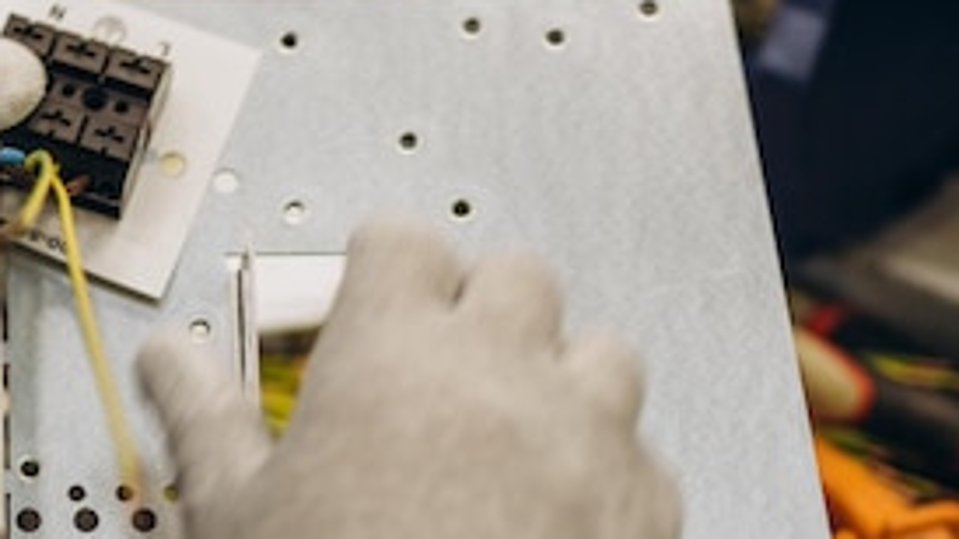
How far is it from the perforated metal plate seen at (484, 173) over to the screwdriver seen at (929, 421)? (in inches)
=> 13.6
I'm trying to figure out if the screwdriver seen at (929, 421) or the yellow wire seen at (85, 313) is closer to the camera. Which?
=> yellow wire
